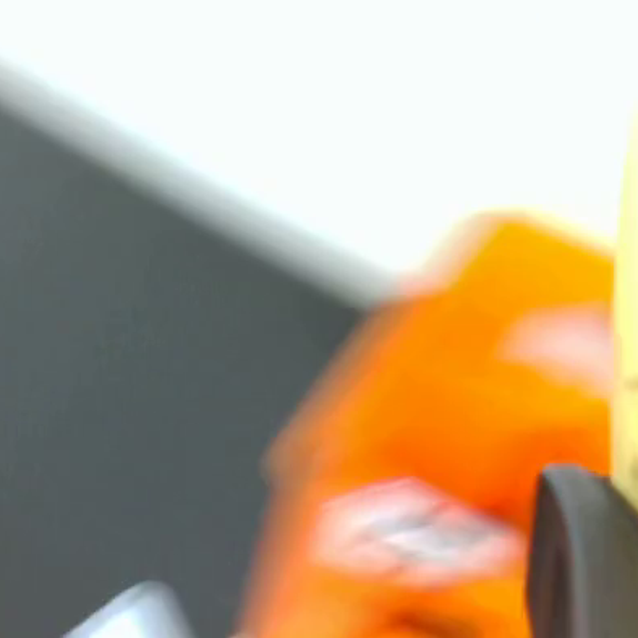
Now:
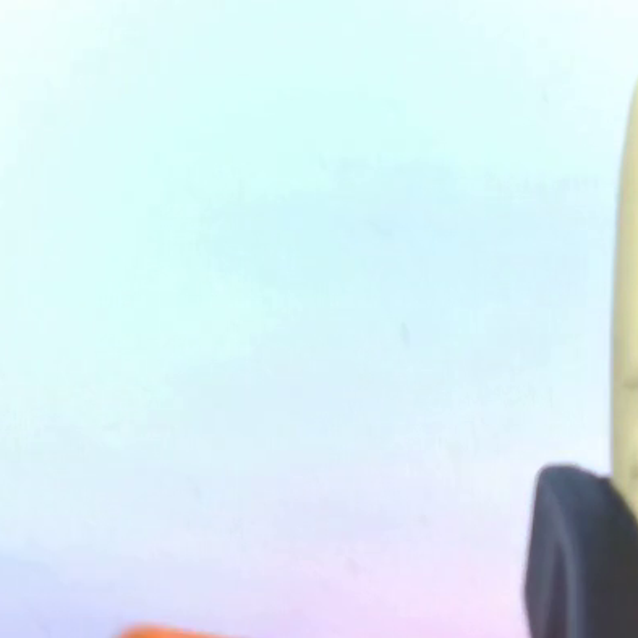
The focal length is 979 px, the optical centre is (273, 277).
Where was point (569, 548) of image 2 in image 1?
on the gripper
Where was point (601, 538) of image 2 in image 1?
on the gripper
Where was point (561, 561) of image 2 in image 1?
on the gripper
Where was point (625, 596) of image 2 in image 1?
on the gripper
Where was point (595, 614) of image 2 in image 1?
on the gripper
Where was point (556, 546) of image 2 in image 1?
on the gripper
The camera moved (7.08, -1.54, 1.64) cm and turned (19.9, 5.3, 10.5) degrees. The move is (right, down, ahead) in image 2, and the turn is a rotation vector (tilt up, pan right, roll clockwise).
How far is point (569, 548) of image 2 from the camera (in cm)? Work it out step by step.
In image 1: it moves with the camera, so can't triangulate
Depth by eye ≈ 9.6 cm
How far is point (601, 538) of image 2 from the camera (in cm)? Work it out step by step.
In image 1: it moves with the camera, so can't triangulate
Depth by eye ≈ 9.6 cm
